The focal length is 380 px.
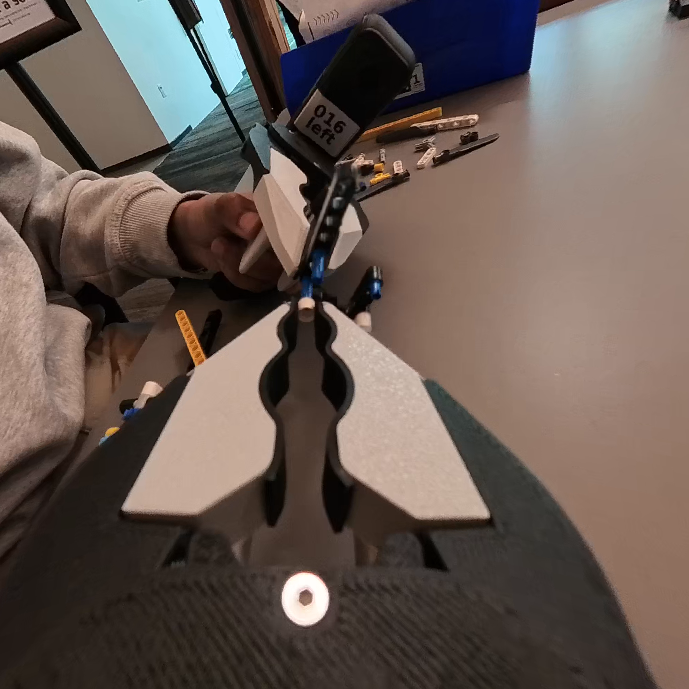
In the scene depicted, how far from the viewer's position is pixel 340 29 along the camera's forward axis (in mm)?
428

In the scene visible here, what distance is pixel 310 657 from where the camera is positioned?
45 millimetres

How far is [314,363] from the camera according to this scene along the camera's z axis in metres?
0.238

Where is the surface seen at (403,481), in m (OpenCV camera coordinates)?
(0.010, 0.025, 0.071)

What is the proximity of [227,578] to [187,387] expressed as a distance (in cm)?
4.8

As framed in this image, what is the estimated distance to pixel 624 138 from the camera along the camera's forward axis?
303 mm

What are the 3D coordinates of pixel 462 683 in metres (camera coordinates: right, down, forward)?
(0.013, 0.038, 0.045)

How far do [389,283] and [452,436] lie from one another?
198mm

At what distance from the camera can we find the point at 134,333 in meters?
0.385

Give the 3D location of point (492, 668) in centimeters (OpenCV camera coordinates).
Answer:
(1.7, 3.8, 4.7)

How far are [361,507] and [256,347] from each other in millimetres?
52

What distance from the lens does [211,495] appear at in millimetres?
65

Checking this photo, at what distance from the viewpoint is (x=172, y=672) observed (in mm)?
42

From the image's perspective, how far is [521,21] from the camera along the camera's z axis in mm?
401

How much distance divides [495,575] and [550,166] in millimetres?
329

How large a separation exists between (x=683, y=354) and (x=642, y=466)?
0.198ft

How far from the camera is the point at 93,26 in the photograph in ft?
9.812

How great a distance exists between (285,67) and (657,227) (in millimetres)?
428
